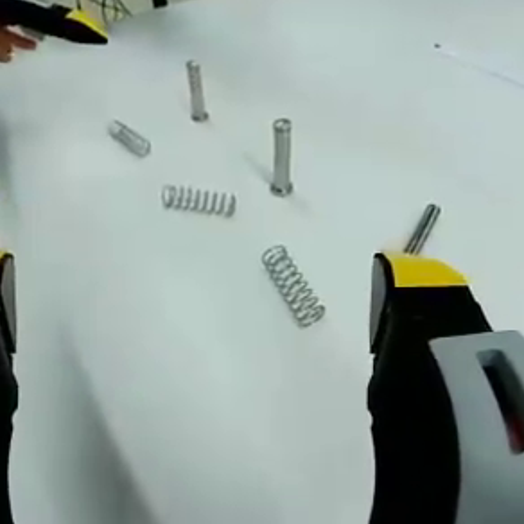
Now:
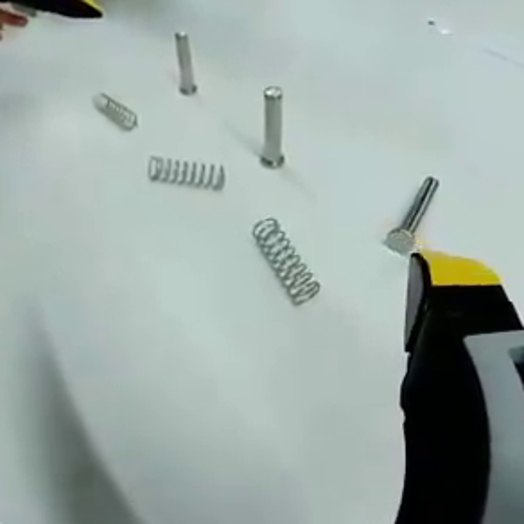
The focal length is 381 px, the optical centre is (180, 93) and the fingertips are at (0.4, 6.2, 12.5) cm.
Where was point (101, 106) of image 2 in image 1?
[115, 133]
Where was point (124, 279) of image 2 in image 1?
[140, 302]
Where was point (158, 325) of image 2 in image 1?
[173, 346]
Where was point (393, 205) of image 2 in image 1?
[396, 230]
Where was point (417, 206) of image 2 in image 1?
[419, 232]
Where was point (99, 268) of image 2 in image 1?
[116, 291]
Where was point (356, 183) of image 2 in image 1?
[361, 210]
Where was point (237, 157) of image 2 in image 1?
[248, 183]
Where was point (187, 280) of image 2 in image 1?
[200, 304]
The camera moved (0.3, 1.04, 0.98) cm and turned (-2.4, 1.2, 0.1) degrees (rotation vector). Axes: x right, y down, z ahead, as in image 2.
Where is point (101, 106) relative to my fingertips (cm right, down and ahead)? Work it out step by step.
Same point in image 1: (115, 133)
Lens distortion: small
Corrected for the turn = (115, 133) rotated by (2.4, -1.2, -0.1) degrees = (107, 117)
Disparity in y = 117 - 106 = 11 px
Pixels from centre = 117 - 93 = 24 px
Depth = (focal length * move down - pixels from centre * move ahead) / disparity = (381 * 1.04 - 24 * 0.98) / 11 = (396.24 - 23.52) / 11 = 372.72 / 11 = 33.9 cm
Right of the camera = (x - centre x) * depth / focal length = (101 - 180) * 33.9 / 381 = -7.0 cm
Down from the camera = (y - centre y) * depth / focal length = (106 - 93) * 33.9 / 381 = 1.2 cm
From the fingertips = (right, down, depth) - fingertips = (-7.0, 1.2, 33.9) - (0.4, 6.2, 12.5) = (-7.4, -5.0, 21.4) cm
Is that point where the fingertips would close? no
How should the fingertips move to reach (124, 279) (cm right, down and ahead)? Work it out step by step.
Same point in image 1: (140, 302)
Lens distortion: too large to triangulate
Depth ~ 18.9 cm
Right of the camera ~ -3.1 cm
Down from the camera ~ 10.1 cm
From the fingertips = (right, down, depth) - fingertips = (-3.1, 10.1, 18.9) - (0.4, 6.2, 12.5) = (-3.5, 3.9, 6.4) cm
Is that point where the fingertips would close? no
